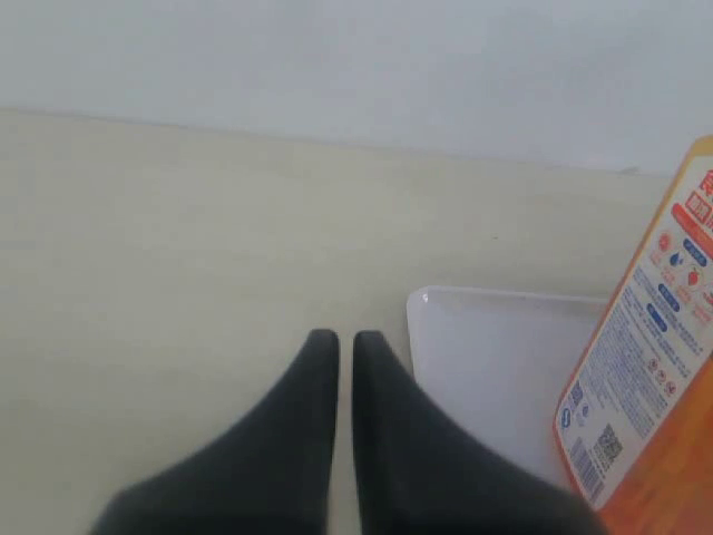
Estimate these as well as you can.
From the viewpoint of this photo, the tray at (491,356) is 15.5 inches away.
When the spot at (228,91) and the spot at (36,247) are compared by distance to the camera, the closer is the spot at (36,247).
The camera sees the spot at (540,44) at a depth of 23.9 inches.
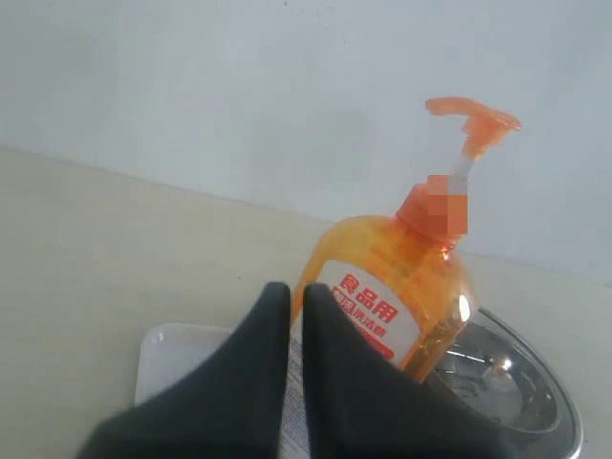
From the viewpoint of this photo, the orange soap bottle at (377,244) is 9.9 inches away.
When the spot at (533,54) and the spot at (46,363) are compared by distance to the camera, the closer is the spot at (46,363).
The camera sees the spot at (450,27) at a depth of 24.2 inches.
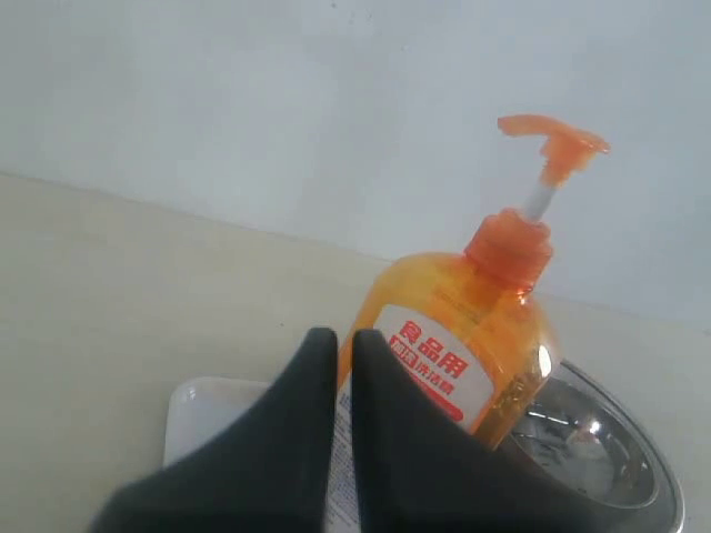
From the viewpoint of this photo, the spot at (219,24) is 22.1 inches away.
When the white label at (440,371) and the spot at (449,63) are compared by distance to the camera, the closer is the white label at (440,371).
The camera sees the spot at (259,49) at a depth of 22.9 inches.
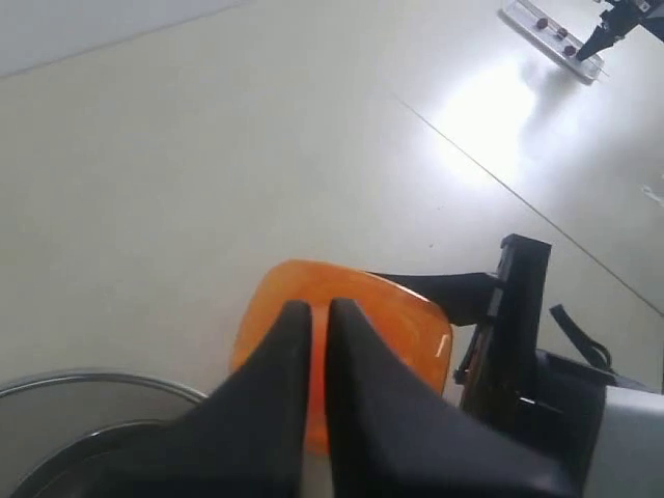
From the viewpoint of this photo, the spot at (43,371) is 13.0 inches away.
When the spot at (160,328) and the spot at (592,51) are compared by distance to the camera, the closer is the spot at (160,328).
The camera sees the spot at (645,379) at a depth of 22.4 inches.
